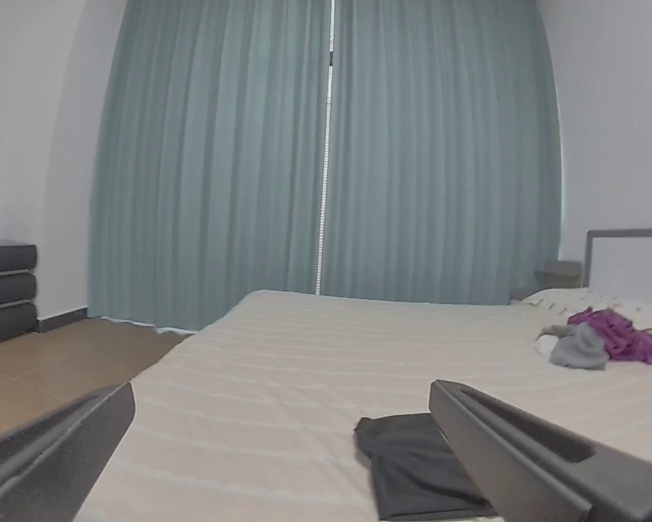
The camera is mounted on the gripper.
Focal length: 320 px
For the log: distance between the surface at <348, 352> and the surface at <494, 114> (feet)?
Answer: 6.5
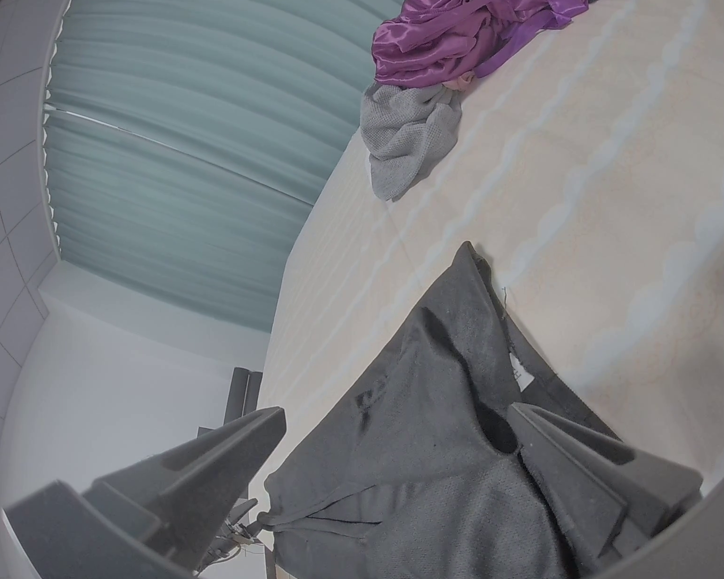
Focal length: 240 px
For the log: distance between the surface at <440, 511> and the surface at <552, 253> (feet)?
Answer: 0.5
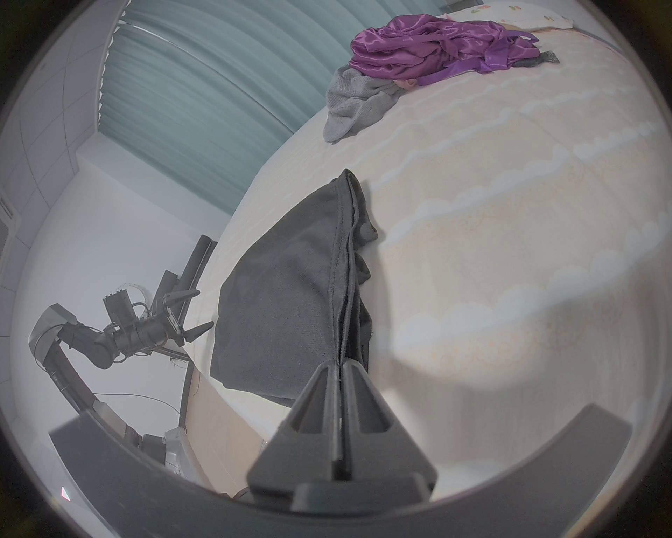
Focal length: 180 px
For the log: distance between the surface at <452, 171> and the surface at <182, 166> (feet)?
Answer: 8.9
